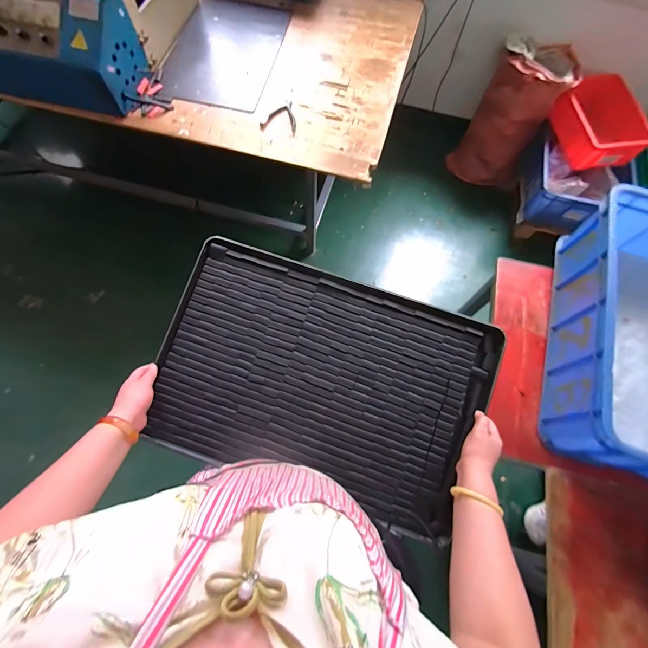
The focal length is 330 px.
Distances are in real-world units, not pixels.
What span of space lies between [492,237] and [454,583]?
1646 mm

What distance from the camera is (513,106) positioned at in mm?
1517

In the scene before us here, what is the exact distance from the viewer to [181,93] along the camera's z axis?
1.103 meters

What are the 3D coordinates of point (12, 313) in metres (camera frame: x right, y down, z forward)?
(-1.441, -0.046, 1.535)

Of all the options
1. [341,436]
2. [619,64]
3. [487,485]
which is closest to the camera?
[487,485]

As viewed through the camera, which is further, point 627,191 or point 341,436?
point 627,191

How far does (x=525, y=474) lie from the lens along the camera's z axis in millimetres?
1366

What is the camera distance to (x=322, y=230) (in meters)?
1.781

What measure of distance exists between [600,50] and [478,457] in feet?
6.306

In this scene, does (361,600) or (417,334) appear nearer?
(361,600)

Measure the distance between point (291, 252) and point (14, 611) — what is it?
66.23 inches

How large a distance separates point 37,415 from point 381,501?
1.644 m

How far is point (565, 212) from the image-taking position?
1.525 m

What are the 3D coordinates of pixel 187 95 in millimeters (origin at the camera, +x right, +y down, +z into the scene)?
(-453, -761, 1103)

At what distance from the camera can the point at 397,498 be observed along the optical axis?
23.12 inches

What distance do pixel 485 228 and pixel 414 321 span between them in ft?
4.529

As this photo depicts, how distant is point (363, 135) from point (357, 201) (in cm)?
76.0

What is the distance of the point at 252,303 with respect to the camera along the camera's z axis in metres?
0.635

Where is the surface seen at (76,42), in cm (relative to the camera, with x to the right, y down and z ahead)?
(-67.9, -77.1, 90.9)

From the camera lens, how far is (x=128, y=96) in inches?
40.47

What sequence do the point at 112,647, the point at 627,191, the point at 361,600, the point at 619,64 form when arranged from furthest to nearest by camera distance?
1. the point at 619,64
2. the point at 627,191
3. the point at 361,600
4. the point at 112,647

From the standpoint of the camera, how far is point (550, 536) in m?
0.680

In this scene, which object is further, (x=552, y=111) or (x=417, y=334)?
(x=552, y=111)
